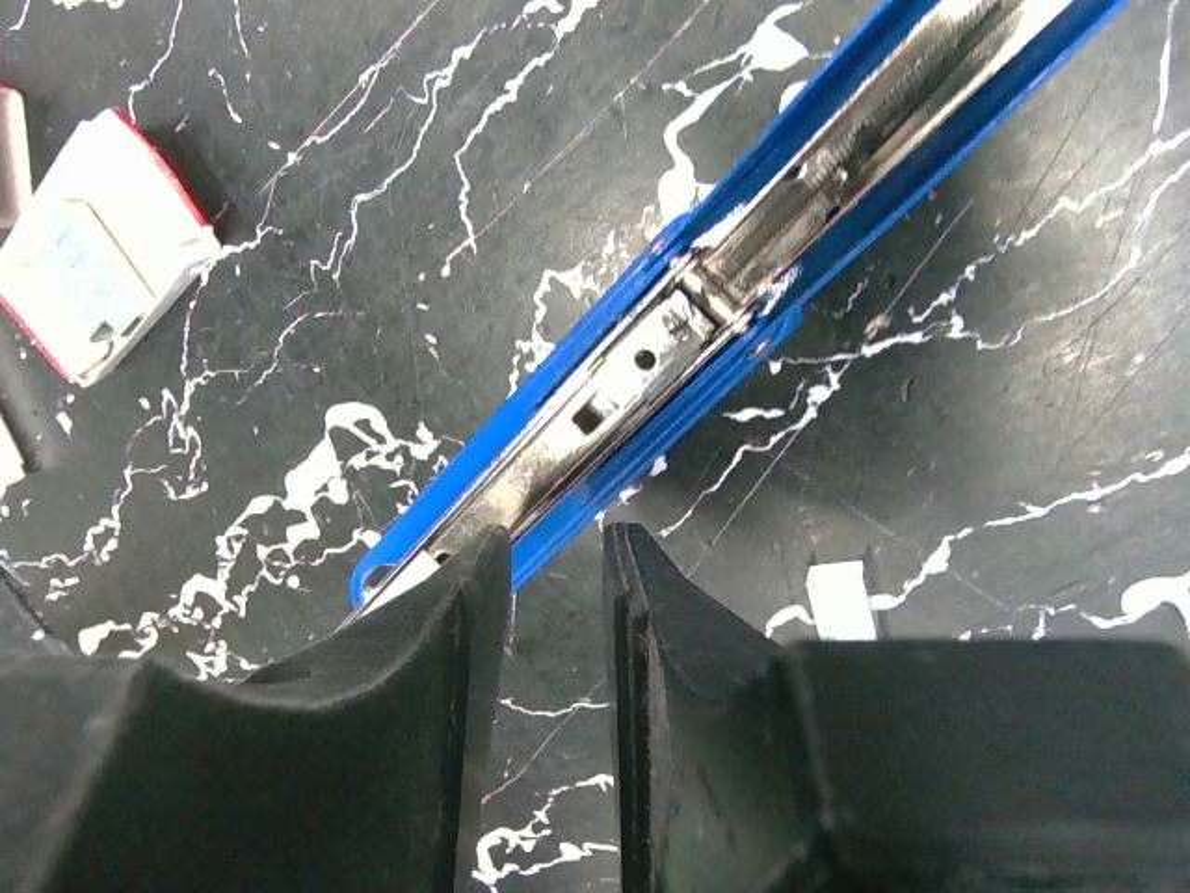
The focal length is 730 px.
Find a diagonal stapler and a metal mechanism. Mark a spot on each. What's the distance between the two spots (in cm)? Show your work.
Diagonal stapler: at (932, 73), depth: about 10.2 cm
Metal mechanism: at (737, 270), depth: about 12.3 cm
Offset across the image: about 3.3 cm
Depth offset = 12.3 - 10.2 = 2.1 cm
Total distance = sqrt(offset across the image^2 + depth offset^2) = sqrt(3.3^2 + 2.1^2) = 3.9 cm
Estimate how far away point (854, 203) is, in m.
0.112
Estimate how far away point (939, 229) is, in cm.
13.1
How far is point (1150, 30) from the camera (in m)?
0.111
